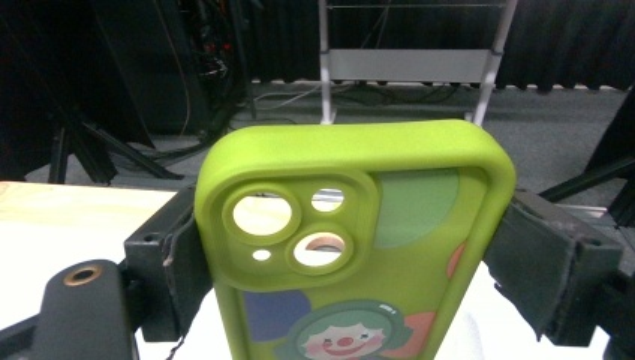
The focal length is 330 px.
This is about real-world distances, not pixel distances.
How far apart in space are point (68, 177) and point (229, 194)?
1822mm

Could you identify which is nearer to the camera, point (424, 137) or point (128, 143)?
point (424, 137)

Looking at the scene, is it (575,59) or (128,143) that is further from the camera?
(575,59)

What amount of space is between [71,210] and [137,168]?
3.934 ft

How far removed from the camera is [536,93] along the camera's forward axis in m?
1.898

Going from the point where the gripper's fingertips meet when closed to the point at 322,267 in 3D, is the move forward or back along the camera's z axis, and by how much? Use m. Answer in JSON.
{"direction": "back", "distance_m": 0.030}

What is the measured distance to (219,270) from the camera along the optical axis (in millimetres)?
78

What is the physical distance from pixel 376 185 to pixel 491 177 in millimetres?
26

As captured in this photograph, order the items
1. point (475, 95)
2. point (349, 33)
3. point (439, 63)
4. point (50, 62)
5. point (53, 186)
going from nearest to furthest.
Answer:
point (53, 186) → point (50, 62) → point (439, 63) → point (349, 33) → point (475, 95)

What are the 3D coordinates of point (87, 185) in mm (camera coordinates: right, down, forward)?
(-1035, 28, 1459)

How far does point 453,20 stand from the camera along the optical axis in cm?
167.0

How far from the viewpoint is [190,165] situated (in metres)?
1.553

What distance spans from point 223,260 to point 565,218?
0.078 meters

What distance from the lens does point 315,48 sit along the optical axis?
6.545 ft

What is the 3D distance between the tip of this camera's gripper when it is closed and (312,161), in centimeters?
4.9

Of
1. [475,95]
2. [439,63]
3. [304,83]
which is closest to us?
[439,63]

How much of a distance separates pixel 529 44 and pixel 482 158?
2167mm

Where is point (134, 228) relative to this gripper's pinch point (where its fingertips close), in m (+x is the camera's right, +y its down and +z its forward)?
(-0.243, 0.057, 0.303)

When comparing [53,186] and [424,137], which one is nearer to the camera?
[424,137]

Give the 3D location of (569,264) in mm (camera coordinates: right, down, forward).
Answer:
(50, 17, 64)

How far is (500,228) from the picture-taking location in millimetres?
82

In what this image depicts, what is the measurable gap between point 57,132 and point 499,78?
2.246m

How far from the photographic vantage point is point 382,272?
3.39 inches

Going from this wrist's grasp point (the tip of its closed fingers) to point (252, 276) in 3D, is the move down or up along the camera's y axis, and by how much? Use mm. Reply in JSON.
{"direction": "down", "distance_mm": 18}

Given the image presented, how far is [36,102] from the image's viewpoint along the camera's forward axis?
122.4cm

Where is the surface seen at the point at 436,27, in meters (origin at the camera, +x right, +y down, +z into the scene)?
(0.629, -0.796, 1.705)

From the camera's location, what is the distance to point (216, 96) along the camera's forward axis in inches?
66.07
